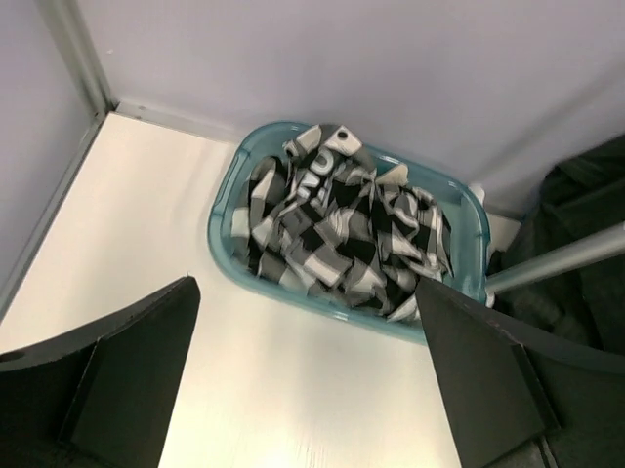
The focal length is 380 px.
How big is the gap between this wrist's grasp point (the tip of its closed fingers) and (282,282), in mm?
331

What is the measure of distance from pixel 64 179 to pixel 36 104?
10.7cm

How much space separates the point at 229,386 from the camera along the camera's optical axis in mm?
462

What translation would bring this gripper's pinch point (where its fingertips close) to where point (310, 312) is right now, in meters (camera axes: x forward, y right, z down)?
(0.371, -0.003, 0.083)

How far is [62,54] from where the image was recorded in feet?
1.560

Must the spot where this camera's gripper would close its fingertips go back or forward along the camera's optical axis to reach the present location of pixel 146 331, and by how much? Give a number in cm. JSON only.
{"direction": "back", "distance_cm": 4.8}

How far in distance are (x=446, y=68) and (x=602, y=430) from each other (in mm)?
458

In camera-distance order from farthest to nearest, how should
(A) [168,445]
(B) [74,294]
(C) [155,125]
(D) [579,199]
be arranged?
(C) [155,125] > (D) [579,199] > (B) [74,294] > (A) [168,445]

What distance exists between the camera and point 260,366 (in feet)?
1.573

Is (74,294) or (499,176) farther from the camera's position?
(499,176)

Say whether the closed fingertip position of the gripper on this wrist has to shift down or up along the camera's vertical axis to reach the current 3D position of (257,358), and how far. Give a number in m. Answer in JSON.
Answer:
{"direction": "down", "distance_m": 0.134}

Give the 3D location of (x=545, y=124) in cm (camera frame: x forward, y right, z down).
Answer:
(49.0, 30.1, -14.8)

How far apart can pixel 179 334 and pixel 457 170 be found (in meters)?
0.571

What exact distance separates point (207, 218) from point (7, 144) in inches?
9.45

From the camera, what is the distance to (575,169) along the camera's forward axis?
20.74 inches

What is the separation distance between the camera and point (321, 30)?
1.390ft

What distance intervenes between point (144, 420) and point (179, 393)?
15.37 inches

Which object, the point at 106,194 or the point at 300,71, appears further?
the point at 106,194

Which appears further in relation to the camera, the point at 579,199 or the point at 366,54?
the point at 579,199

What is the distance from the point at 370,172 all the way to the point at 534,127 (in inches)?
9.03

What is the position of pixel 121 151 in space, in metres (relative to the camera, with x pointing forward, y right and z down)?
(0.552, -0.281, -0.126)

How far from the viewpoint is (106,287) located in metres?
0.475

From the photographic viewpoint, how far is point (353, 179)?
19.46 inches

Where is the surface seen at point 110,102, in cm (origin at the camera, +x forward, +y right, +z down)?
(58.0, -31.2, -20.8)

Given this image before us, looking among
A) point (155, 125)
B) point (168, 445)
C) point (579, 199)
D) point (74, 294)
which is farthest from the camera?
point (155, 125)

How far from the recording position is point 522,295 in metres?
0.523

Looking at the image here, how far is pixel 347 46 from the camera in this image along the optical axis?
0.436m
